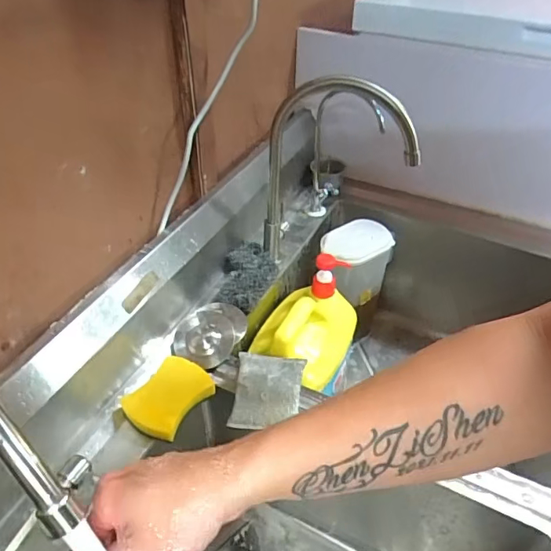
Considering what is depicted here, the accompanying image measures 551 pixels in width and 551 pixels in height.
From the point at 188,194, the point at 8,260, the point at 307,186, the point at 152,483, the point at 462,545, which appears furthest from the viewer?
the point at 307,186

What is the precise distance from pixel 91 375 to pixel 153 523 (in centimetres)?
34.6

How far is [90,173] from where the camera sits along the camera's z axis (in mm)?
582

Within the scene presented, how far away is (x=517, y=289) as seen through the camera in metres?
1.015

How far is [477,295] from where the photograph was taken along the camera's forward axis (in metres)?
1.046

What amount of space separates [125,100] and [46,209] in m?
0.175

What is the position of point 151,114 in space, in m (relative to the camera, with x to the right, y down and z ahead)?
(-0.161, -0.208, 0.641)

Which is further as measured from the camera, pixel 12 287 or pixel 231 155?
pixel 231 155

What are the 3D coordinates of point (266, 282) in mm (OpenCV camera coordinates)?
(-14, 10, 759)

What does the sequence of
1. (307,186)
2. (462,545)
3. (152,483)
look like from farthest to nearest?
(307,186) > (462,545) > (152,483)

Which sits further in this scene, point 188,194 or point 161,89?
point 188,194

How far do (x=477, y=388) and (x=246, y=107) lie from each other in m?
0.624

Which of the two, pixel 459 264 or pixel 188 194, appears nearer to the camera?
pixel 188 194

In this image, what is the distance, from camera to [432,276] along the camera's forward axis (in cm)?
104.4

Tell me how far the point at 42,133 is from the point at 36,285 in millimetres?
163

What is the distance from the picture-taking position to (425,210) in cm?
98.6

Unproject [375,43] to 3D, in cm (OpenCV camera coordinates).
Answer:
(16.8, -39.0, 83.4)

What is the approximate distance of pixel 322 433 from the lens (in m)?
0.340

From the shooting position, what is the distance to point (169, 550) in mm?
314

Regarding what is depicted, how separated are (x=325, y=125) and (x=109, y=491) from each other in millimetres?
810

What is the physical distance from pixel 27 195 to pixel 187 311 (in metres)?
0.306

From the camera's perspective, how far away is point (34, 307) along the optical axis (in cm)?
55.8

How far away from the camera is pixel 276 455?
13.05 inches
